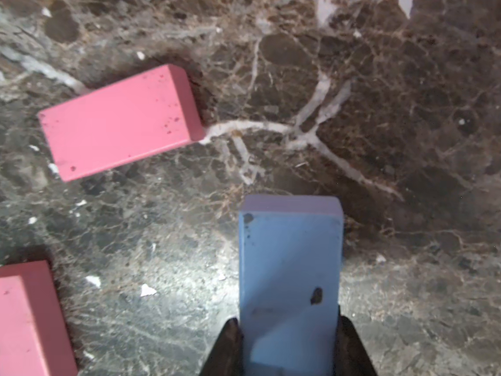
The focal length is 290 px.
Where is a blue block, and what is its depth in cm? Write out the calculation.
Position in the image: (288, 228)
Edges: (240, 301), (338, 303)
Size in pixels = sqrt((338 - 240)^2 + (303 - 301)^2) = 98 px
Physical size ≈ 2.7 cm
Depth = focal length * physical size / size in pixels = 290 * 2.7 / 98 = 8.0 cm
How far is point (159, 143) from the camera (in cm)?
11.4
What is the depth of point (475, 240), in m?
0.121
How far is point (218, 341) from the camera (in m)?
0.082
